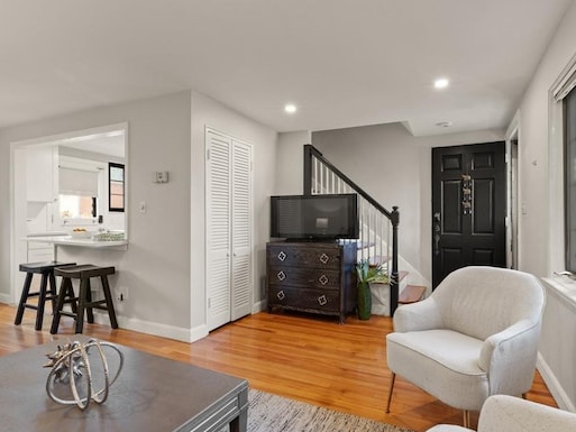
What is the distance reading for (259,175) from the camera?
14.2 ft

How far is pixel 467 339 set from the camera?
1951mm

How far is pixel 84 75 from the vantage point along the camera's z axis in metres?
2.95

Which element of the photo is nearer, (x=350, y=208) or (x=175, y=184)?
(x=175, y=184)

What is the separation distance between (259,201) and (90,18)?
2.54m

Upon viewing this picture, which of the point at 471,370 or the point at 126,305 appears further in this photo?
the point at 126,305

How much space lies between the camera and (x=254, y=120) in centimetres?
415

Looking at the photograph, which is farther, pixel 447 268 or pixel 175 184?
pixel 447 268

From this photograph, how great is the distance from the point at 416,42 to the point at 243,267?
279 cm

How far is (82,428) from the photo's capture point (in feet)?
3.74

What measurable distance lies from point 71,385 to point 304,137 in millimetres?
3827

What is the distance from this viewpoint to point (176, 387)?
4.56 feet

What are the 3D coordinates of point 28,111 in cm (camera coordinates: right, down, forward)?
(-284, -114, 402)

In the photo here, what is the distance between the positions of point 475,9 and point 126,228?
340 cm

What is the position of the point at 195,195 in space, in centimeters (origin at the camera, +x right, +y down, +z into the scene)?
(-85, -19, 329)

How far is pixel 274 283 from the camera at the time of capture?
4.12 metres

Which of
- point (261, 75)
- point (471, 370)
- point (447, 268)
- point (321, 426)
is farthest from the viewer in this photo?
point (447, 268)

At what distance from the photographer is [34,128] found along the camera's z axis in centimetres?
446

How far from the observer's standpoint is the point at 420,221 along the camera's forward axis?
16.2 feet

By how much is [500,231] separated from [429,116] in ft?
5.77

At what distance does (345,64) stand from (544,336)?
247 centimetres

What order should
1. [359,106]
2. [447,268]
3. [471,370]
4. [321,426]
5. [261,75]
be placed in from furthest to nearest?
1. [447,268]
2. [359,106]
3. [261,75]
4. [321,426]
5. [471,370]

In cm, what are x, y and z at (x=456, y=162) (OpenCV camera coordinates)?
(229, -73, 462)
